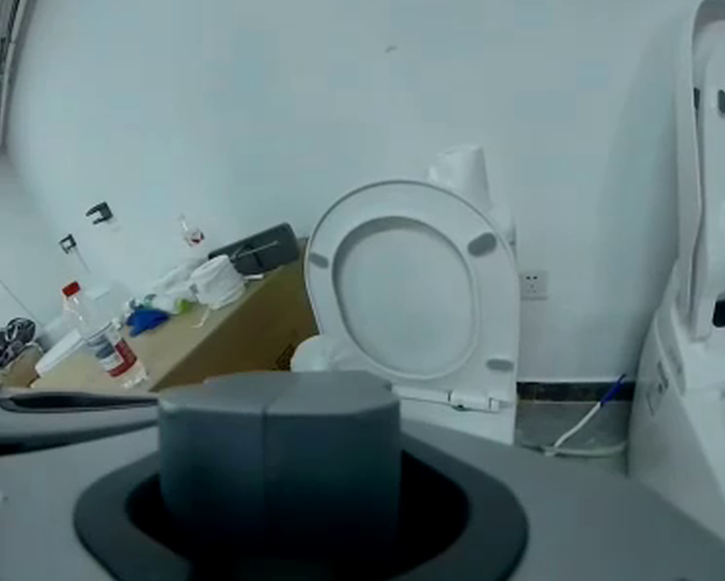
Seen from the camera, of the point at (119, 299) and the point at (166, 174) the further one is the point at (119, 299).
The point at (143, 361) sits 50.6 centimeters from the camera.
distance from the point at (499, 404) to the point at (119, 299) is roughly 238.0 centimeters
